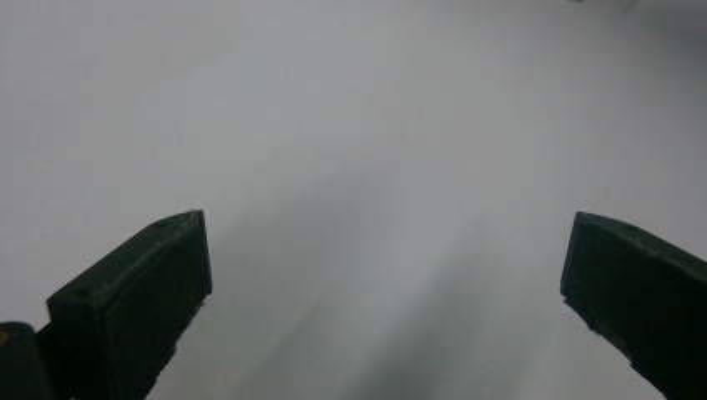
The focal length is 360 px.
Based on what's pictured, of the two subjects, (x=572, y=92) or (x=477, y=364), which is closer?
(x=477, y=364)

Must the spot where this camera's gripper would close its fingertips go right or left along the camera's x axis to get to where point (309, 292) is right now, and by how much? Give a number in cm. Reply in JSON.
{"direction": "left", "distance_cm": 2.7}

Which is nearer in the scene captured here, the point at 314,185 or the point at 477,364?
the point at 477,364

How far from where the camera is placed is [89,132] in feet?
0.568

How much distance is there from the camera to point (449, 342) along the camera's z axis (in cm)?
12.8

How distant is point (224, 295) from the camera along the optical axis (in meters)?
0.133

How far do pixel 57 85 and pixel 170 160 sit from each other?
8.7 cm

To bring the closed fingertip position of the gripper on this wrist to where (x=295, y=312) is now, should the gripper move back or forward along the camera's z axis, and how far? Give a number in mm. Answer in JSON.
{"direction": "forward", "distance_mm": 18}

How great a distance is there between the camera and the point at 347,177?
167mm

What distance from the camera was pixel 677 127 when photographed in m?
0.199

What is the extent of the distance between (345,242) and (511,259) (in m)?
0.068

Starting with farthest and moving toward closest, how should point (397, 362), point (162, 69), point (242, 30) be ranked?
point (242, 30)
point (162, 69)
point (397, 362)

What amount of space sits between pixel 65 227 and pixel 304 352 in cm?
11.0

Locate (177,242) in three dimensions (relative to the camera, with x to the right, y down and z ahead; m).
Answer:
(-0.036, 0.009, 0.075)

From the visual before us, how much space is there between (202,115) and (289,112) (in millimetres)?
44

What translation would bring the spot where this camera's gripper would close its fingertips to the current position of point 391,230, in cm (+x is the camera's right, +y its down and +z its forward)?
(0.6, 0.7, 4.0)

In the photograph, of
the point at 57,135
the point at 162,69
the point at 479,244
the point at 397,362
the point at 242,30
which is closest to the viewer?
the point at 397,362

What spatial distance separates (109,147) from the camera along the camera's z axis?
169 mm

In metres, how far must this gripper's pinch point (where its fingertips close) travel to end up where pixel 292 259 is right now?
0.049

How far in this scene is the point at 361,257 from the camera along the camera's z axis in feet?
0.475

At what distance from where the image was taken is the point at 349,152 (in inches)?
6.89

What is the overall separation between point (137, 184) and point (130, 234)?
25 millimetres

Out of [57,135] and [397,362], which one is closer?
[397,362]

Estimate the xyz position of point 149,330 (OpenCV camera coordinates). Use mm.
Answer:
(-37, 24, 65)

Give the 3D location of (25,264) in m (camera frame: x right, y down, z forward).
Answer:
(-0.123, 0.025, 0.135)

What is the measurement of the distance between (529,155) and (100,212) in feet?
0.651

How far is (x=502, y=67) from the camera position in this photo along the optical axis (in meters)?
0.221
